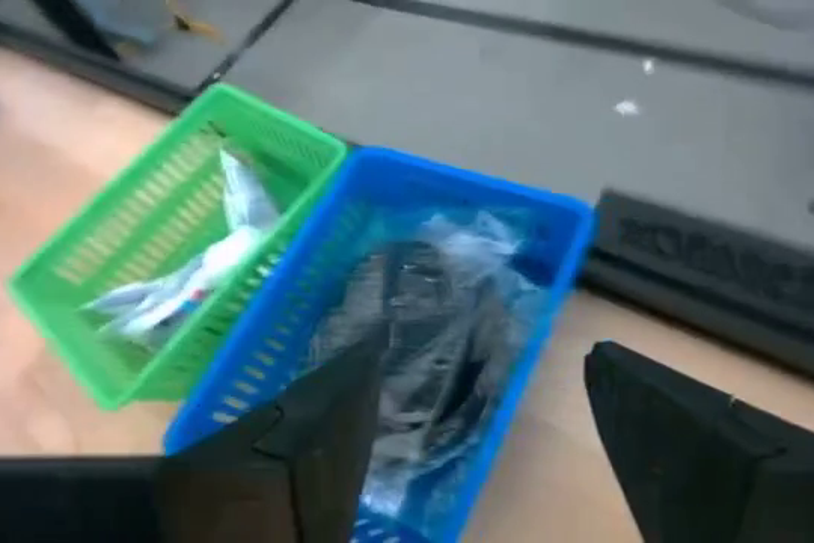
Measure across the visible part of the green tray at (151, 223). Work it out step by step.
True span ≈ 15.4 cm
Edges: (67, 364), (315, 128)
Span in the image = sqrt((315 - 67)^2 + (364 - 128)^2) = 342 px
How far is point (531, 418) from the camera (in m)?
0.212
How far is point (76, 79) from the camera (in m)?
0.435
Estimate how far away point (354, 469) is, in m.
0.086
